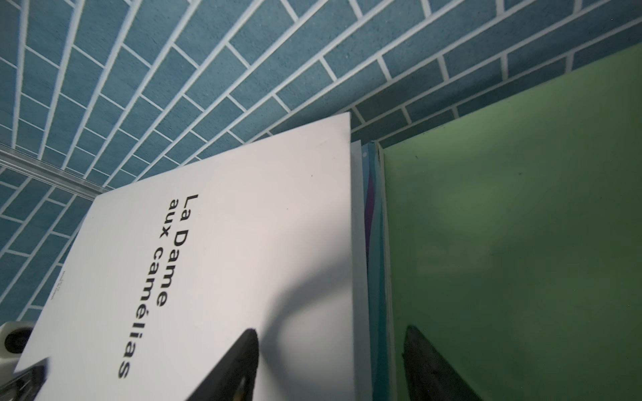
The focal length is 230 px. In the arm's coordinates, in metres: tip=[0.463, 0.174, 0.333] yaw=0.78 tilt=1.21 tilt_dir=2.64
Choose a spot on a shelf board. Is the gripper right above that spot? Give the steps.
Shelf board: pixel (503, 243)
Spot straight below the gripper: (323, 339)
Error right in the picture ≈ 0.075 m
Error up in the picture ≈ 0.036 m
Picture right, in the arm's axes = (cos(yaw), sin(yaw)) = (cos(0.78), sin(0.78)) = (0.711, 0.703)
Picture up, in the arm's axes = (-sin(yaw), cos(yaw)) = (-0.703, 0.711)
Move = error right × picture right + error up × picture up = 0.075 × (0.711, 0.703) + 0.036 × (-0.703, 0.711) = (0.028, 0.078) m
Goal = tip + move = (0.463, 0.174) + (0.028, 0.078) = (0.491, 0.252) m
Distance to move = √(0.028² + 0.078²) = 0.083 m
Lined up (within 0.02 m)? 0.083 ≥ 0.02, so no
